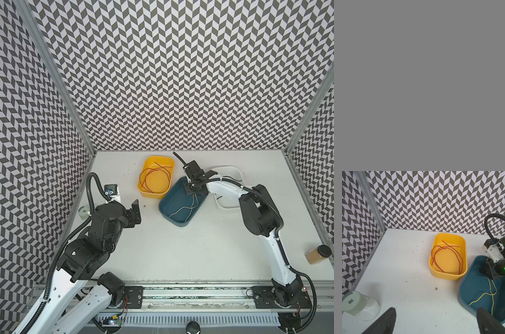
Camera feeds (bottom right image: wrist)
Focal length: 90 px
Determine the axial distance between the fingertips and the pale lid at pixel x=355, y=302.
11.6 centimeters forward.

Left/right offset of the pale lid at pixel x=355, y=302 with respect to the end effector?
Looks like 21.4 centimeters to the left.

